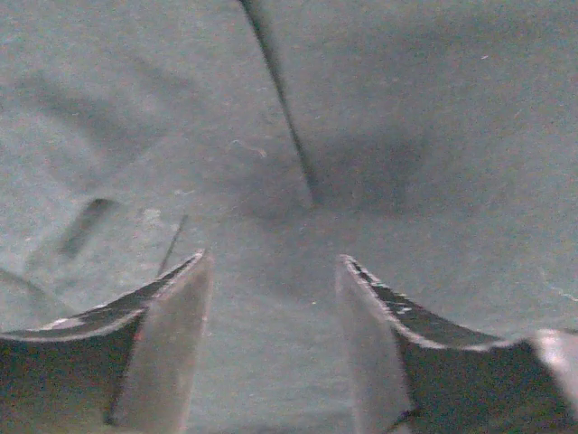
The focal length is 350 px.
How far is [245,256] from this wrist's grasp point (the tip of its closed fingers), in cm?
5.7

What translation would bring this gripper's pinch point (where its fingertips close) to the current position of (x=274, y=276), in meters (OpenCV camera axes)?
(-0.002, 0.016, 0.058)

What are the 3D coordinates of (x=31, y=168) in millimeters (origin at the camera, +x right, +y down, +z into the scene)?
(-133, -26, 181)

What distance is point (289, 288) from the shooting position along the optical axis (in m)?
0.211

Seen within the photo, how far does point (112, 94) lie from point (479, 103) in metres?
0.172

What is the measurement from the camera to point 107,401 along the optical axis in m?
0.067

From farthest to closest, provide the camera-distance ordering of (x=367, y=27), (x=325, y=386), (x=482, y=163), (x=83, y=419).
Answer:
1. (x=325, y=386)
2. (x=482, y=163)
3. (x=367, y=27)
4. (x=83, y=419)

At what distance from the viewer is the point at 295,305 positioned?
8.46 inches

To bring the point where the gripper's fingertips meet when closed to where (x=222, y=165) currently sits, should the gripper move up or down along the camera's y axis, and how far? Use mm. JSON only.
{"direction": "up", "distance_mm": 44}

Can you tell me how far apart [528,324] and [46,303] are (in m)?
0.301

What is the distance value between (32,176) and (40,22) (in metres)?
0.075

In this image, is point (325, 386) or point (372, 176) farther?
point (325, 386)

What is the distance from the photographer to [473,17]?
0.498ft

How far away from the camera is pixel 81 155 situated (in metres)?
0.177

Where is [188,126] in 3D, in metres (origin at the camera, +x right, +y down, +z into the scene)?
(-0.047, -0.044, 0.168)

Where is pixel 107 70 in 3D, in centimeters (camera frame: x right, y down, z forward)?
(-8.3, -6.8, 16.1)

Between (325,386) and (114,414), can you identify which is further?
(325,386)

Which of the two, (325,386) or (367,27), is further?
(325,386)

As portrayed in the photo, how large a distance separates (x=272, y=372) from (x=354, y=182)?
14.2 cm

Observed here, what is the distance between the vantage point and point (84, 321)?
7.6 cm

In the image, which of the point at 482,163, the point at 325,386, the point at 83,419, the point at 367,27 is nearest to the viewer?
the point at 83,419

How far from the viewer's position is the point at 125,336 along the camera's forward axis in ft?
0.235

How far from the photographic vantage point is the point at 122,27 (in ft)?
0.505

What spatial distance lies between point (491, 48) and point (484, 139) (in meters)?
0.041

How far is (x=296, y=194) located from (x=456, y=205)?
85 millimetres

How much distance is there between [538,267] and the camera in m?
0.198

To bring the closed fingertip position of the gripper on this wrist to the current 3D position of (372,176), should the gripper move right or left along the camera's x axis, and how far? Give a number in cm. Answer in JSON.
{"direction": "right", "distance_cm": 4.9}
